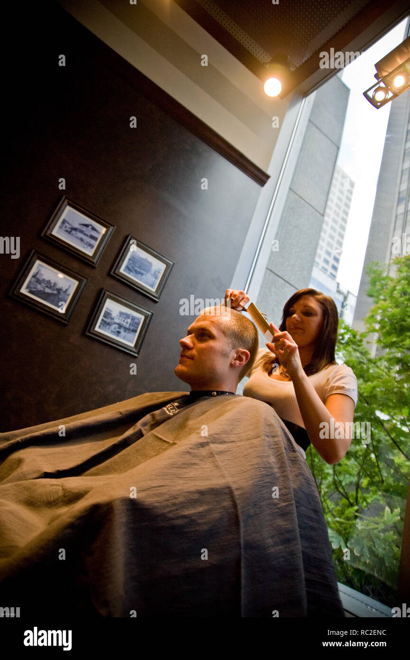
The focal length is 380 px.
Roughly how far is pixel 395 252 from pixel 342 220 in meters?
0.86

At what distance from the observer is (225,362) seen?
1646 mm

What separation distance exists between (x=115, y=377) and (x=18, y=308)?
2.19ft

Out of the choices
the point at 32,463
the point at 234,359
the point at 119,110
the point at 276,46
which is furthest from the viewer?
the point at 276,46

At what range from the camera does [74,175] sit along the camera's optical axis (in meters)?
2.36

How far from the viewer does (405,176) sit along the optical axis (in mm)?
2676

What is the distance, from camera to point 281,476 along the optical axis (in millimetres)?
1076

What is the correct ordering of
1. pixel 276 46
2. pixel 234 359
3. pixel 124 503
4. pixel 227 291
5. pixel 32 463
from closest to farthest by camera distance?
pixel 124 503 < pixel 32 463 < pixel 234 359 < pixel 227 291 < pixel 276 46

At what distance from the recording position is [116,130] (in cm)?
258

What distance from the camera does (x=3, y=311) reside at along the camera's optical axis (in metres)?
2.03

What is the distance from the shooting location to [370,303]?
8.05 ft

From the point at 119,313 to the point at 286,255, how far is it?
1622 millimetres

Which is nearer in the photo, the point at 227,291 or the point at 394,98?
the point at 227,291

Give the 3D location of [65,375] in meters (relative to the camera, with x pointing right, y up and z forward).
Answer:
(-0.79, -0.26, 2.15)

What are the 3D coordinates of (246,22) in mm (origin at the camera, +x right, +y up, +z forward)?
(341, 2498, 3098)

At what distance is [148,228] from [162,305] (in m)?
0.54

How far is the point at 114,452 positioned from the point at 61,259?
52.6 inches

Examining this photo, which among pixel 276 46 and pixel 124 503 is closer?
pixel 124 503

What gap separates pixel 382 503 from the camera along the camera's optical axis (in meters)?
1.93

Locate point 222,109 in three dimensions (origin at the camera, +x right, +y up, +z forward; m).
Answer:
(0.14, 1.83, 3.16)

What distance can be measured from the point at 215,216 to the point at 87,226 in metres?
1.03

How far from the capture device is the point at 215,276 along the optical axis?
9.43 ft

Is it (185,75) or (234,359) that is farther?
(185,75)
